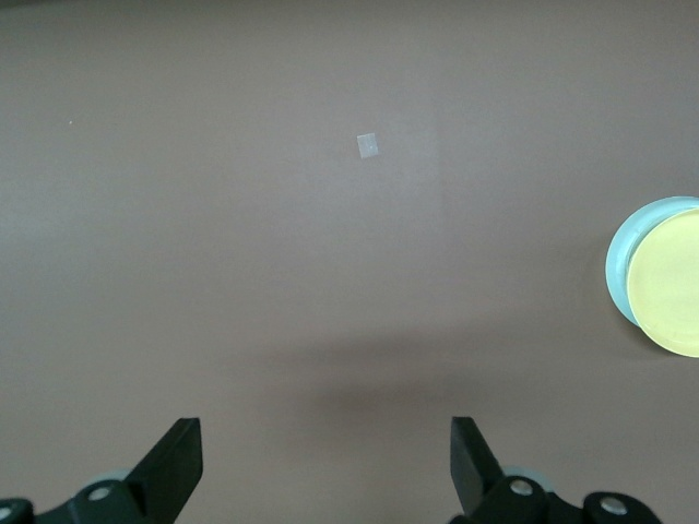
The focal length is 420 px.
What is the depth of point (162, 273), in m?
0.59
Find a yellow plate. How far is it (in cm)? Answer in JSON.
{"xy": [670, 286], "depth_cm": 51.2}
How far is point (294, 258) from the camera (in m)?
0.57
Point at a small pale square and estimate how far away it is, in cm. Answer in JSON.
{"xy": [368, 144], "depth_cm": 55.2}
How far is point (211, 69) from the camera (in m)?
0.56
